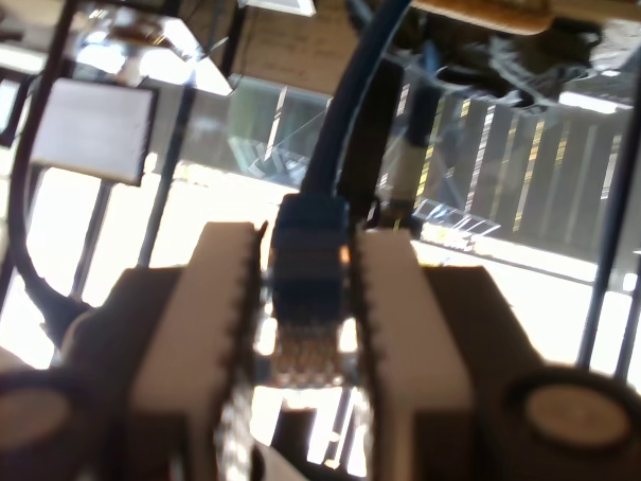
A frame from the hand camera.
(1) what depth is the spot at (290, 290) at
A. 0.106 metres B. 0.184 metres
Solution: A
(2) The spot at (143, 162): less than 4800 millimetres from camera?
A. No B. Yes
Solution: B
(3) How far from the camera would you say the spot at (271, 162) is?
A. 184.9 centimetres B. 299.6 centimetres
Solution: B
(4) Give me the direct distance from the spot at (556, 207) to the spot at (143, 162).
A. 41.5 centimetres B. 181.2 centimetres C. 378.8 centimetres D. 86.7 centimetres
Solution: B
